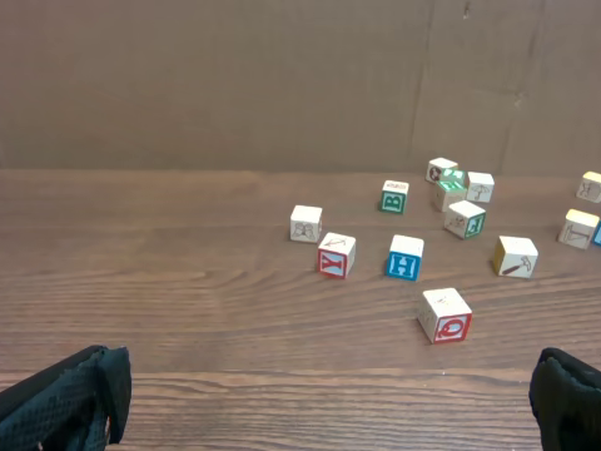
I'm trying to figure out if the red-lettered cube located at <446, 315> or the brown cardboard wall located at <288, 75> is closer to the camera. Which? the red-lettered cube
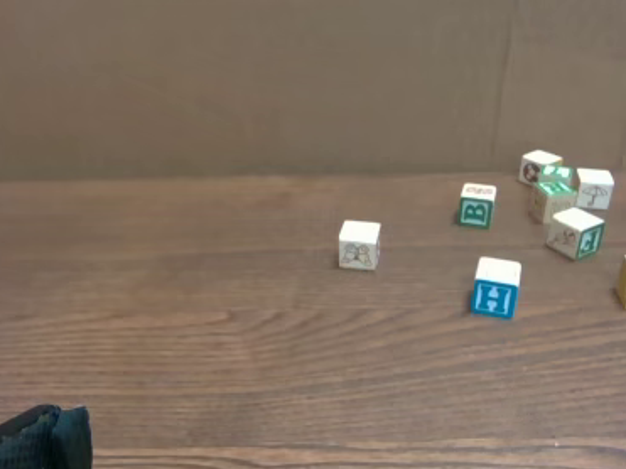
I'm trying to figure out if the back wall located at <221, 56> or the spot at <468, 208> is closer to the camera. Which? the spot at <468, 208>
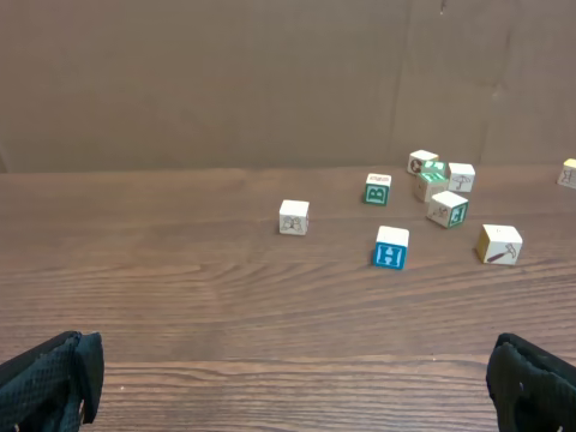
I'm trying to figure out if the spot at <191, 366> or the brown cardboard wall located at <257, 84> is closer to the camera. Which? the spot at <191, 366>
